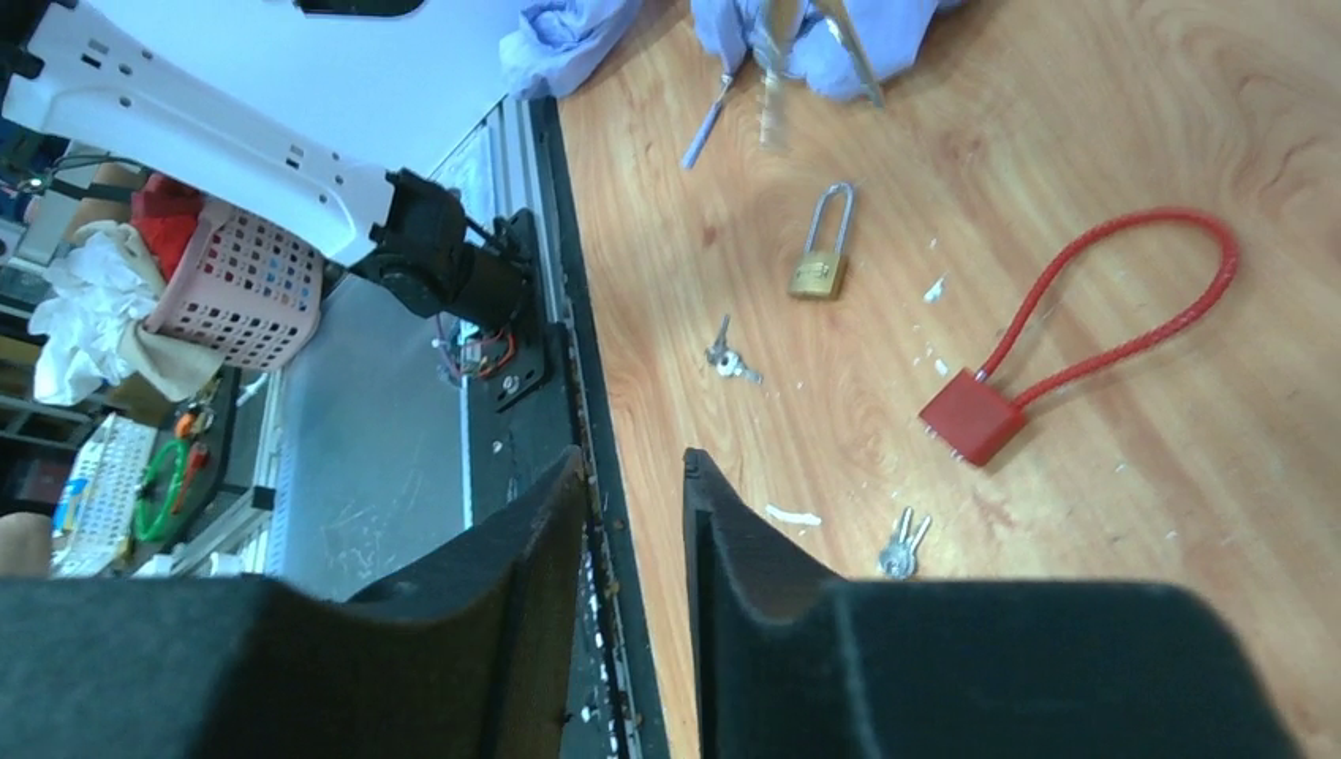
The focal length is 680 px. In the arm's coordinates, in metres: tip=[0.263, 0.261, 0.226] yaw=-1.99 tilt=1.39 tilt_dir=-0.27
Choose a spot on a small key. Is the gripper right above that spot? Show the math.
Small key: at (900, 552)
Going straight down, the gripper lands at: (942, 593)
Gap right in the picture: about -0.016 m
Gap up in the picture: about 0.020 m
Picture right, in the arm's axes = (cos(yaw), sin(yaw)) = (cos(-1.99), sin(-1.99)) = (-0.407, -0.913)
Picture up, in the arm's axes = (-sin(yaw), cos(yaw)) = (0.913, -0.407)
Move = gap right * picture right + gap up * picture up = -0.016 * (-0.407, -0.913) + 0.020 * (0.913, -0.407) = (0.025, 0.006) m
New position = tip + move = (0.263, 0.261) + (0.025, 0.006) = (0.288, 0.267) m
Length of the move = sqrt(0.025^2 + 0.006^2) = 0.026 m
Lined up (within 0.02 m)? 0.026 >= 0.02, so no
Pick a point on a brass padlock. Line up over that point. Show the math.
Brass padlock: at (816, 277)
Going straight down, the gripper lands at: (942, 593)
Gap right in the picture: about -0.035 m
Gap up in the picture: about 0.175 m
Picture right, in the arm's axes = (cos(yaw), sin(yaw)) = (cos(-1.99), sin(-1.99)) = (-0.407, -0.913)
Picture up, in the arm's axes = (-sin(yaw), cos(yaw)) = (0.913, -0.407)
Move = gap right * picture right + gap up * picture up = -0.035 * (-0.407, -0.913) + 0.175 * (0.913, -0.407) = (0.174, -0.039) m
New position = tip + move = (0.263, 0.261) + (0.174, -0.039) = (0.437, 0.222) m
Length of the move = sqrt(0.174^2 + (-0.039)^2) = 0.178 m
Lined up already (within 0.02 m)? 0.178 >= 0.02, so no
